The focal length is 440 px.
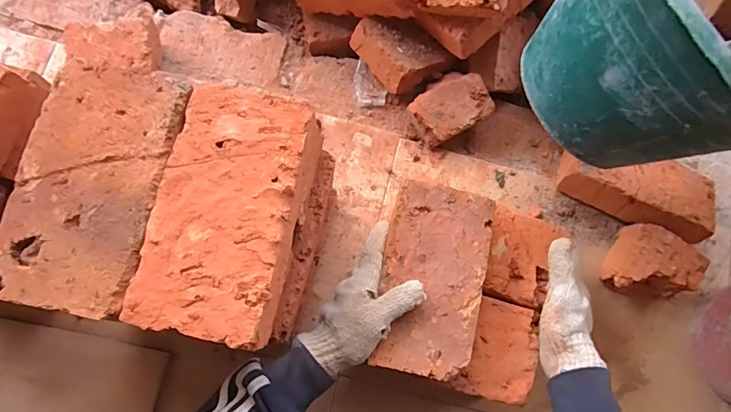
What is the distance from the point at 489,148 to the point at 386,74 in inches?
7.29

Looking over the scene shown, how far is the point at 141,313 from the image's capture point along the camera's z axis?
0.319 meters

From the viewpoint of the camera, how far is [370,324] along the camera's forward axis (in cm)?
40.8

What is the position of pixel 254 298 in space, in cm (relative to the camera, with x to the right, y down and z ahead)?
(-8.0, 6.6, 31.9)

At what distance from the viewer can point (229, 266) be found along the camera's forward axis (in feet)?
1.077

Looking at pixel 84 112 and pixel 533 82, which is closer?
pixel 84 112

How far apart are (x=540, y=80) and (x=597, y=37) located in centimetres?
7.0

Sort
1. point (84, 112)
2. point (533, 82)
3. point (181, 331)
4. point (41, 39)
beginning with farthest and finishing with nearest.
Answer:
point (41, 39) → point (533, 82) → point (84, 112) → point (181, 331)

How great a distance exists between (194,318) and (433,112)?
16.08 inches

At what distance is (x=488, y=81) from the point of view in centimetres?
61.8

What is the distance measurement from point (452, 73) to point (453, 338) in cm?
37.0

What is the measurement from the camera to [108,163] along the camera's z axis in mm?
342

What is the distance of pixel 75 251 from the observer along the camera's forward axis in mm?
327

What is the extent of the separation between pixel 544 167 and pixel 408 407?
1.249 feet

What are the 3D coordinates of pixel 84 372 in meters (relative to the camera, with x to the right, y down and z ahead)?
(-0.327, 0.193, 0.516)

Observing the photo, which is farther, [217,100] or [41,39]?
[41,39]

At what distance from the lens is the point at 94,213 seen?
1.092ft

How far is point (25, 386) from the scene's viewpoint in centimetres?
51.1

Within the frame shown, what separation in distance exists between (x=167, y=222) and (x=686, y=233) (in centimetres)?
61.2

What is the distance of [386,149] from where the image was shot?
62.5cm

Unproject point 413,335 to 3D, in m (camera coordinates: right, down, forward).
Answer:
(0.047, 0.127, 0.437)

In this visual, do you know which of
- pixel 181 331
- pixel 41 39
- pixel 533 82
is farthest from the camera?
pixel 41 39

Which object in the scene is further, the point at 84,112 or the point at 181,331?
the point at 84,112
